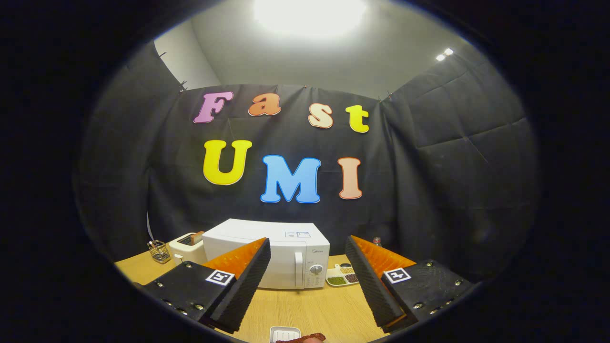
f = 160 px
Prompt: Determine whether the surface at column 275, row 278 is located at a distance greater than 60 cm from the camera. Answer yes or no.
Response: No

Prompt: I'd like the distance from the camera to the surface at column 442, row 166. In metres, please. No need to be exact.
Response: 0.52 m.

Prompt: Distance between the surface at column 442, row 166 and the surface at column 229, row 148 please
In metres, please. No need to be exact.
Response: It comes to 1.15 m.

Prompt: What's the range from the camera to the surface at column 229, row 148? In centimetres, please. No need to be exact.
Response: Approximately 84 cm.

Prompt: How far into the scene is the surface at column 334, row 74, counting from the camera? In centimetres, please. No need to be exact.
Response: It's roughly 154 cm from the lens.

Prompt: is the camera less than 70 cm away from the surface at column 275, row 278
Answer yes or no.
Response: Yes

